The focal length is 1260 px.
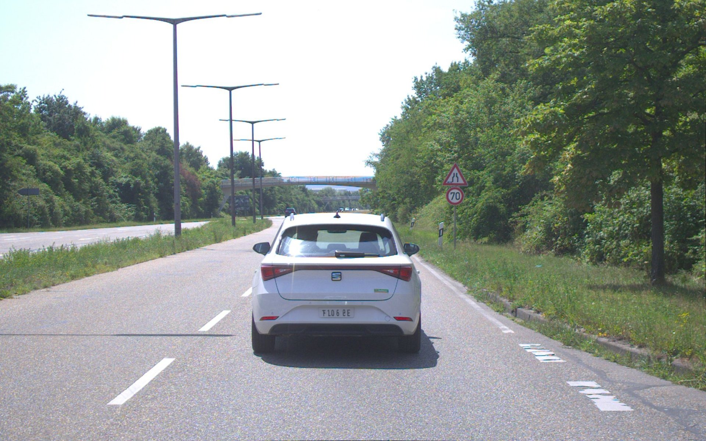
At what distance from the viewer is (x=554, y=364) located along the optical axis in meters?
12.3

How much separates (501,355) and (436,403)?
10.9 feet

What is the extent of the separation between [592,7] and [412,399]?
1414 cm

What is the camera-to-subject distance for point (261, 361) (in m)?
11.8

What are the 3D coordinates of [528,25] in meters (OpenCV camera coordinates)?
(8.02, -8.55, 56.73)

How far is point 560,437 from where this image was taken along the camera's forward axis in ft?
27.9

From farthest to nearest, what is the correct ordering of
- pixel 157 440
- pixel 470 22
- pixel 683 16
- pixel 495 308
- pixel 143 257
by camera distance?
pixel 470 22, pixel 143 257, pixel 683 16, pixel 495 308, pixel 157 440

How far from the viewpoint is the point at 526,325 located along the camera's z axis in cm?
1650

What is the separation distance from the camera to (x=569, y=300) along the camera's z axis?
1733cm

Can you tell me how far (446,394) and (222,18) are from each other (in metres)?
40.3

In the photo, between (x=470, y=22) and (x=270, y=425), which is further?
(x=470, y=22)

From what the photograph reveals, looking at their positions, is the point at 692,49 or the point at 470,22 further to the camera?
the point at 470,22

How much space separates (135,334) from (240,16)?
1390 inches

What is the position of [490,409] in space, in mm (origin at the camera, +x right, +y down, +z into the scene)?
(1079, 1486, 9710)

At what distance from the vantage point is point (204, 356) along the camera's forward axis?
1271 centimetres

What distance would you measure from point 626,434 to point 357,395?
2.48m

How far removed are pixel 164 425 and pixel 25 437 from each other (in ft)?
3.25

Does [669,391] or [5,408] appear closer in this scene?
[5,408]

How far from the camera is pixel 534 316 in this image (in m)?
16.9

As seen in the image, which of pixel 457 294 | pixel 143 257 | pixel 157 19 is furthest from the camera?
pixel 157 19

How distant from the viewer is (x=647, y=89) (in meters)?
20.5

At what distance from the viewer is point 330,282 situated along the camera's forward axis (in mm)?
11625

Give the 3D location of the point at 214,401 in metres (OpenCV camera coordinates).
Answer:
(-1.07, 1.45, 9.89)
